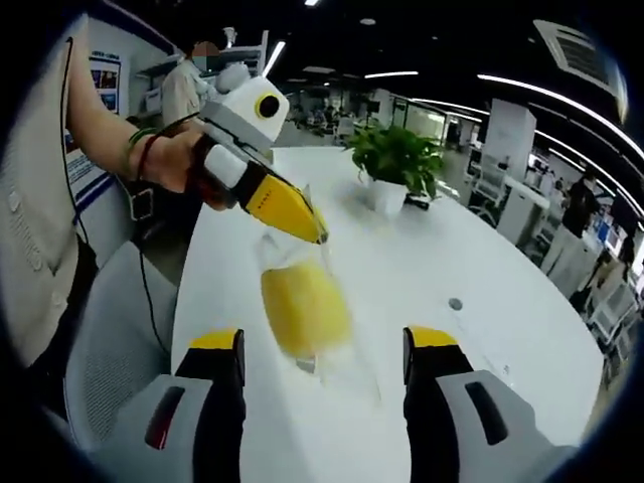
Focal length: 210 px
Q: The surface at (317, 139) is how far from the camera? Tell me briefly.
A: Looking through the camera, the surface at (317, 139) is about 5160 millimeters away.
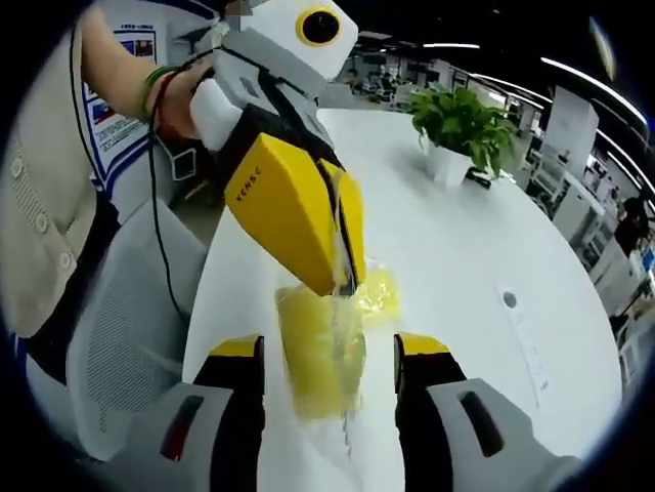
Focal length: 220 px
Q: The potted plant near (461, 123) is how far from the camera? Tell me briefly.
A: Looking through the camera, the potted plant near (461, 123) is about 444 millimeters away.
